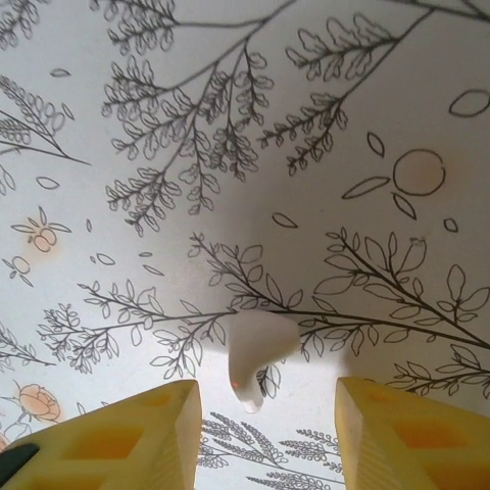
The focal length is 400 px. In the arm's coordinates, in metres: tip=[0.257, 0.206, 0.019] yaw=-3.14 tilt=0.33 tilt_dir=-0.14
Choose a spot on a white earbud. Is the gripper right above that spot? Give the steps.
White earbud: at (263, 337)
Spot straight below the gripper: (279, 371)
Offset right in the image ~ -0.003 m
Offset up in the image ~ 0.011 m
Image right, in the arm's axes = (cos(yaw), sin(yaw)) = (cos(-3.14), sin(-3.14)) = (-1.000, -0.002)
Image up, in the arm's axes = (-sin(yaw), cos(yaw)) = (0.002, -1.000)
Move = offset right * image right + offset up * image up = -0.003 * (-1.000, -0.002) + 0.011 * (0.002, -1.000) = (0.003, -0.011) m
Target = tip + move = (0.257, 0.206) + (0.003, -0.011) = (0.260, 0.195) m
Length of the move = sqrt(0.003**2 + (-0.011)**2) = 0.011 m
Lined up (within 0.02 m)? 0.011 < 0.02, so yes
